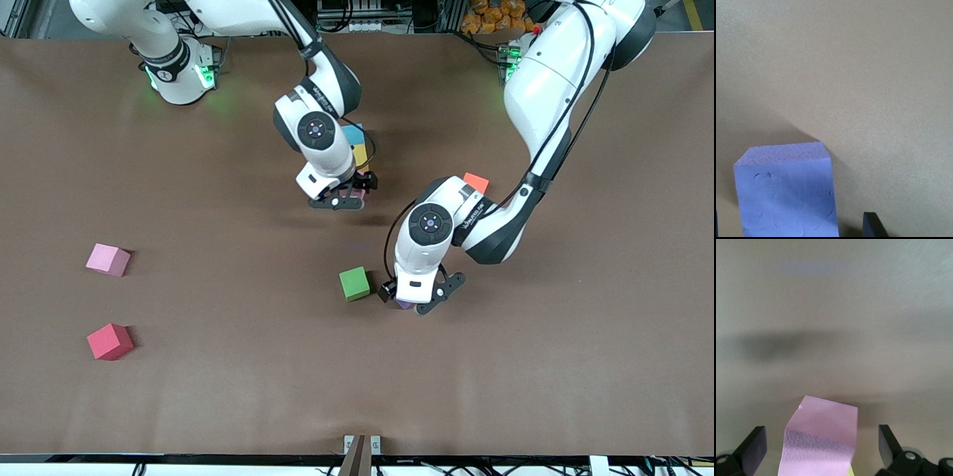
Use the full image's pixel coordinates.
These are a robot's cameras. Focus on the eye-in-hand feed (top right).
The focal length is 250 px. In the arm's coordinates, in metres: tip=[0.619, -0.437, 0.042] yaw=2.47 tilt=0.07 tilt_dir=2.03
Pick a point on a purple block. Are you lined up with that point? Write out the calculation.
Purple block: pixel (790, 200)
Spot straight below the gripper: (790, 224)
Offset right in the image: about 0.000 m
Offset up in the image: about 0.023 m
Image right, in the arm's axes = (cos(yaw), sin(yaw)) = (cos(2.47), sin(2.47)) = (-0.783, 0.622)
Image up, in the arm's axes = (-sin(yaw), cos(yaw)) = (-0.622, -0.783)
Move = offset right * image right + offset up * image up = 0.000 * (-0.783, 0.622) + 0.023 * (-0.622, -0.783) = (-0.014, -0.018) m
Target = tip + move = (0.619, -0.437) + (-0.014, -0.018) = (0.605, -0.455) m
Distance to move = sqrt((-0.014)^2 + (-0.018)^2) = 0.023 m
Lined up (within 0.02 m)? 0.023 >= 0.02, so no
